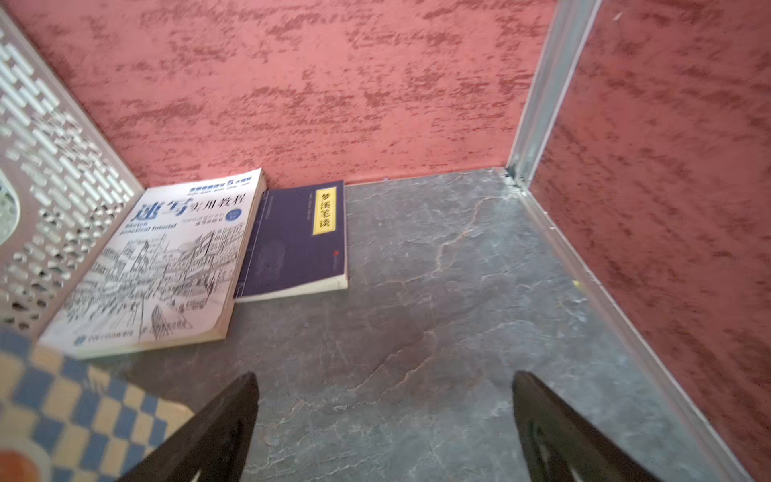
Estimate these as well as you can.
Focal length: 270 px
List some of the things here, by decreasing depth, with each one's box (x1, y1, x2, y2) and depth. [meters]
dark blue book: [235, 181, 348, 302], 0.350 m
white sketch book: [40, 170, 266, 358], 0.322 m

